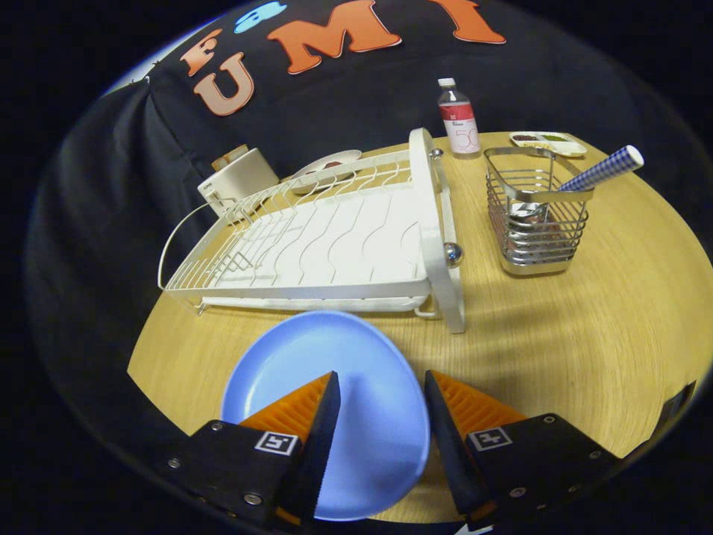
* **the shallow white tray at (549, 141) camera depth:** 0.308 meters
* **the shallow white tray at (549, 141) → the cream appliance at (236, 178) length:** 0.704 meters
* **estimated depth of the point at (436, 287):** 0.131 meters
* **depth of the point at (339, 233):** 0.324 meters
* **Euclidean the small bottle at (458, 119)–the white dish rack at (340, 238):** 0.306 meters
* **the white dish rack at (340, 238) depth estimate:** 0.315 meters
